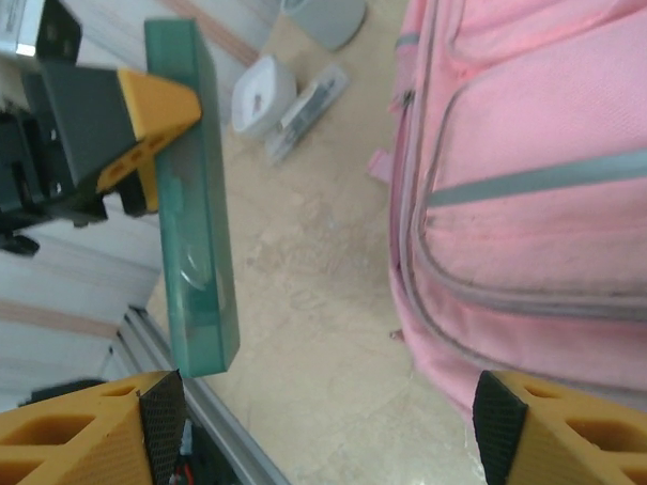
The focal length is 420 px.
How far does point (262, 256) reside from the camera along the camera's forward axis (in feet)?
1.56

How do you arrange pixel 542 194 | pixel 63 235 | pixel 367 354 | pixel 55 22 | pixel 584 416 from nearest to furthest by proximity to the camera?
pixel 584 416 < pixel 542 194 < pixel 55 22 < pixel 367 354 < pixel 63 235

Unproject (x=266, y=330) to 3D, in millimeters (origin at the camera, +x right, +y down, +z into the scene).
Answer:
(-57, 89, 428)

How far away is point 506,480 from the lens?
80 millimetres

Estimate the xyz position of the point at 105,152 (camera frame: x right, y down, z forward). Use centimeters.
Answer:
(-10.3, -4.3, 19.8)

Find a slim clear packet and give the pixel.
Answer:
(308,108)

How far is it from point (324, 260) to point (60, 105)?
254 mm

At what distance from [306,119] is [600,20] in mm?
322

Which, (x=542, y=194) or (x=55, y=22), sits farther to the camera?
(x=55, y=22)

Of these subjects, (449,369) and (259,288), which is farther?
(259,288)

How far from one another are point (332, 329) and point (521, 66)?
24.1 centimetres

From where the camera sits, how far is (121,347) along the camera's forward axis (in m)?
0.68

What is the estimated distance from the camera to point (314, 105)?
48.5cm

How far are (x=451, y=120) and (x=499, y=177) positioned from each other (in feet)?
0.20

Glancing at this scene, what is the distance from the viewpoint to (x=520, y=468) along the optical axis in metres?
0.07

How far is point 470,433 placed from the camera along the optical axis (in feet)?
0.83

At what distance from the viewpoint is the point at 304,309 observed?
1.309ft

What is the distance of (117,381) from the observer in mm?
84
